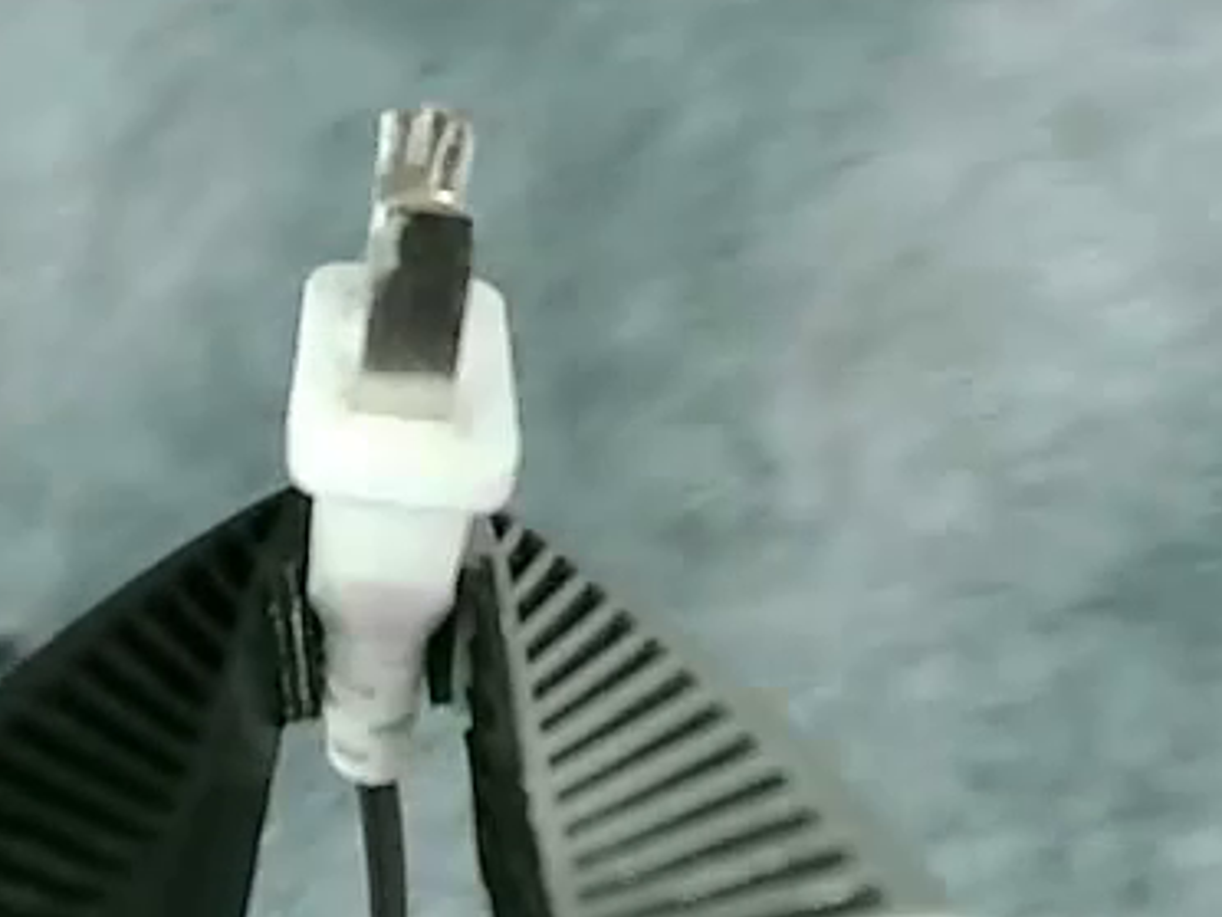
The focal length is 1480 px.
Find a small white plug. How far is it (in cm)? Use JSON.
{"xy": [402, 392], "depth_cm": 10.6}
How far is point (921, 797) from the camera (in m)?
0.189
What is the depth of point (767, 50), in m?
0.156
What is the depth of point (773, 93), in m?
0.158
